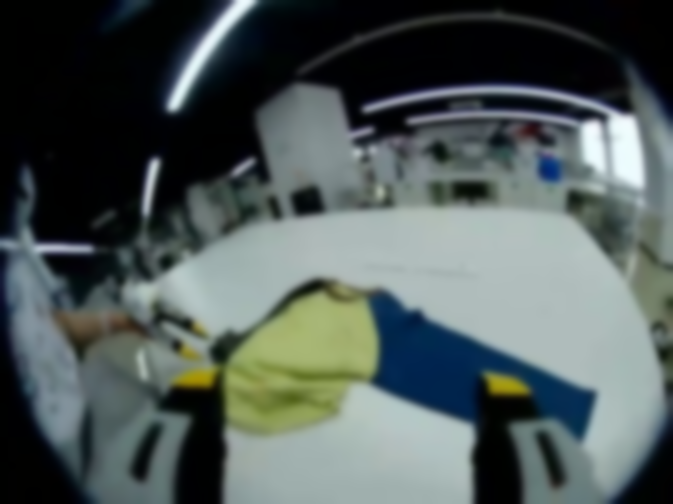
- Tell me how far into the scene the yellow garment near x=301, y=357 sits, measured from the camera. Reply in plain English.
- Estimated at 0.294 metres.
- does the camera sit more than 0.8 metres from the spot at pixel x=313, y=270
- no
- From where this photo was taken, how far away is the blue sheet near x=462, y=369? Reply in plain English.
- About 0.242 metres.
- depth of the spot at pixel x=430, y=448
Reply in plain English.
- 0.163 metres.
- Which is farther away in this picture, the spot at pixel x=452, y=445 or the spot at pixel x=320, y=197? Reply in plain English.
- I'd go with the spot at pixel x=320, y=197.
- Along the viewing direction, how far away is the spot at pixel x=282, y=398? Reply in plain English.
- Roughly 0.244 metres.
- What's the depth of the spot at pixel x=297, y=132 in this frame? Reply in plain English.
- Somewhere near 2.566 metres.
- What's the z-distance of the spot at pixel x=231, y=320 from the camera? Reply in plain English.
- I'd say 0.485 metres.
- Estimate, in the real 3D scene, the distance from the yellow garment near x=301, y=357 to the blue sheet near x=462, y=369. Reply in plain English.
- Looks like 0.224 metres.
